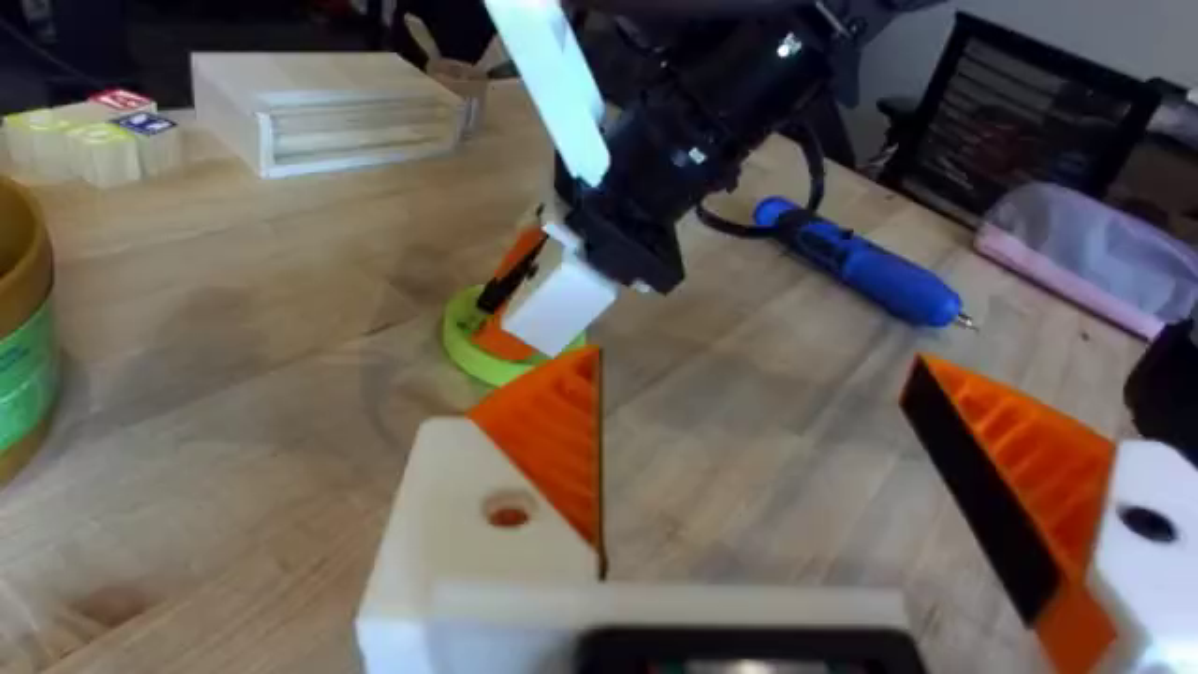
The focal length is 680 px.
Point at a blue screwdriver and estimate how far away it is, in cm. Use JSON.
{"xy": [871, 270], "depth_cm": 62.2}
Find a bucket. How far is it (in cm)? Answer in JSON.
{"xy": [27, 437], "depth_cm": 28.3}
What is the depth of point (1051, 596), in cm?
11.2
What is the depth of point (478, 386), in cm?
40.8
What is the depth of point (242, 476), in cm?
31.7
